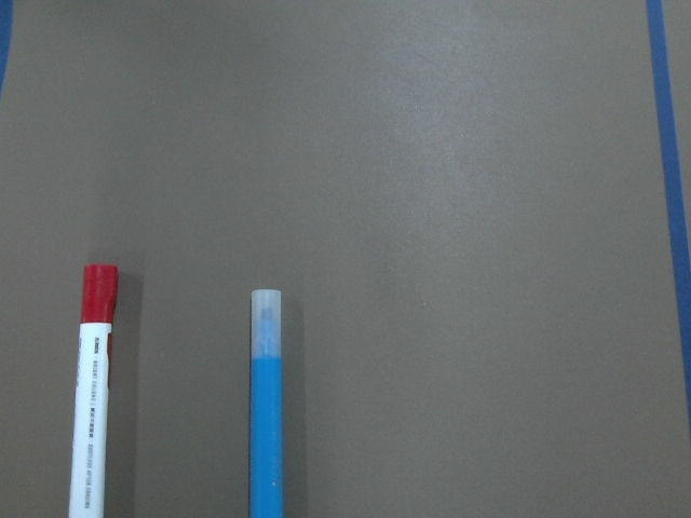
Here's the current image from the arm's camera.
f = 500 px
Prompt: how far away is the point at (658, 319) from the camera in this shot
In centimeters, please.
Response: Its depth is about 27.5 centimeters.

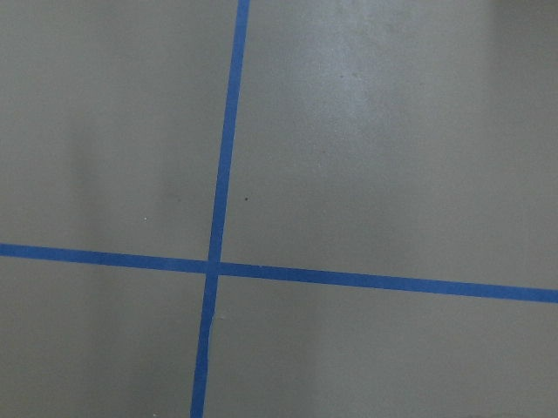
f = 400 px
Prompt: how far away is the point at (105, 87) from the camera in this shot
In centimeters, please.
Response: Its depth is about 34.5 centimeters.

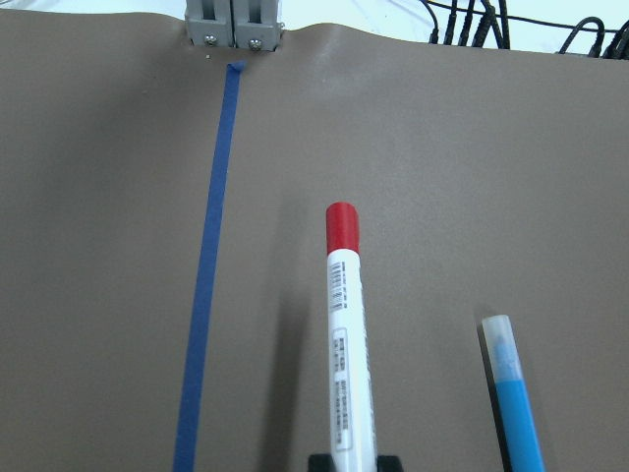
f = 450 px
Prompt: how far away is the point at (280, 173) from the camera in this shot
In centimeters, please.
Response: Its depth is about 30.2 centimeters.

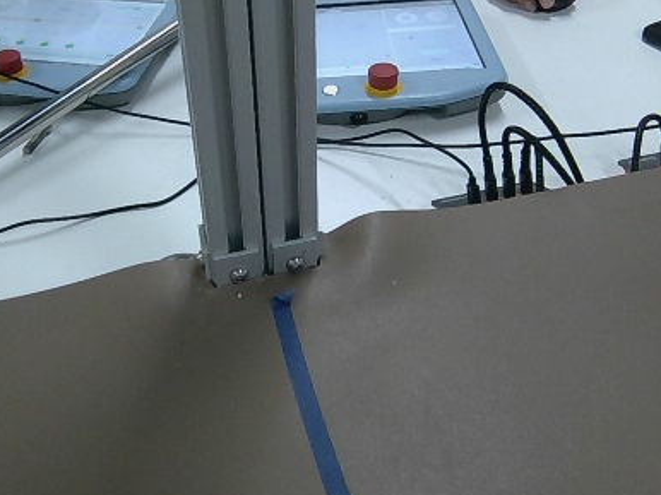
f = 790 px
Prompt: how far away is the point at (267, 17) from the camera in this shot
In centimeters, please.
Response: Its depth is about 35.6 centimeters.

